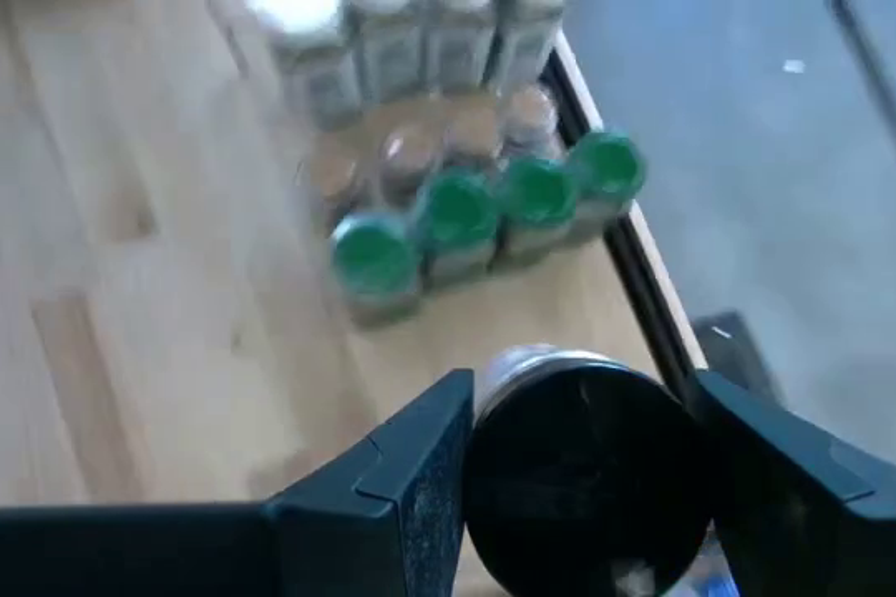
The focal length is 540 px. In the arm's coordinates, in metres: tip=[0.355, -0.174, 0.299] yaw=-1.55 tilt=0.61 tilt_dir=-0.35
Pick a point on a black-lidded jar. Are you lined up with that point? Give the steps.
Black-lidded jar: pixel (583, 468)
Where the gripper would land, going straight down: (582, 391)
Error right in the picture ≈ -0.006 m
Error up in the picture ≈ -0.014 m
Picture right, in the arm's axes = (cos(yaw), sin(yaw)) = (cos(-1.55), sin(-1.55)) = (0.021, -1.000)
Picture up, in the arm's axes = (-sin(yaw), cos(yaw)) = (1.000, 0.021)
Move = error right · picture right + error up · picture up = -0.006 · (0.021, -1.000) + (-0.014) · (1.000, 0.021) = (-0.014, 0.006) m
New position = tip + move = (0.355, -0.174) + (-0.014, 0.006) = (0.341, -0.168) m
Length of the move = √((-0.014)² + 0.006²) = 0.015 m
Lined up (within 0.02 m)? 0.015 < 0.02, so yes
